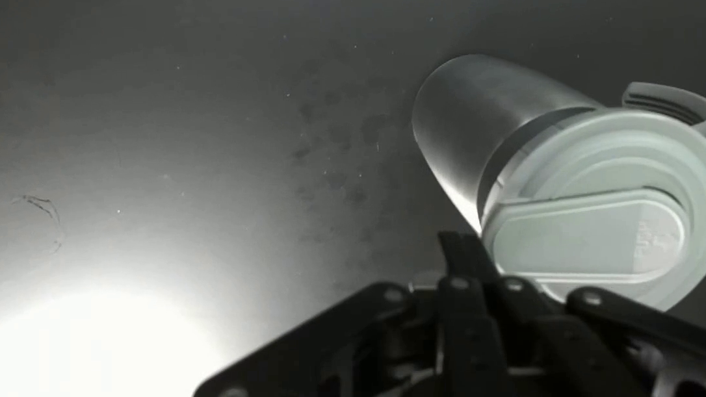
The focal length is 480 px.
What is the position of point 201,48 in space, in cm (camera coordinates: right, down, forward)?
(-11.6, -11.5, 37.5)

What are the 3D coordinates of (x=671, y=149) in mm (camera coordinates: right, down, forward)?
(104, -16, 152)

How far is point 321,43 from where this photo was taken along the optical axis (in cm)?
37.3

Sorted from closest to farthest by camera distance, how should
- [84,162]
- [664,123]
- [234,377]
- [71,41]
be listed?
[234,377], [664,123], [71,41], [84,162]

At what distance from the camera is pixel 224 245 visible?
1.422 feet

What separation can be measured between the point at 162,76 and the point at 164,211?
4.52 inches

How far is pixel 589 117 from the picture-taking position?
0.505ft

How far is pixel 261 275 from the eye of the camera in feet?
1.457

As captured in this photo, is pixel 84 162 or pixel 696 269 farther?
pixel 84 162

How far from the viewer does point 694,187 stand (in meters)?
0.156

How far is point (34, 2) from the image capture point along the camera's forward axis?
366mm

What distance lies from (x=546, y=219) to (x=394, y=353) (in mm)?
75

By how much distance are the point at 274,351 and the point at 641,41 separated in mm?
397

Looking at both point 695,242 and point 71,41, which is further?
point 71,41

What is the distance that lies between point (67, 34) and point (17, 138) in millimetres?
98

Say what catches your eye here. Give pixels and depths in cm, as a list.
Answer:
- small oblong lid [580,239]: 16.1 cm

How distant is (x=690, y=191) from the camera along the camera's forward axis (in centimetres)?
15.6

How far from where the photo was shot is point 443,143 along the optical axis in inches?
10.67
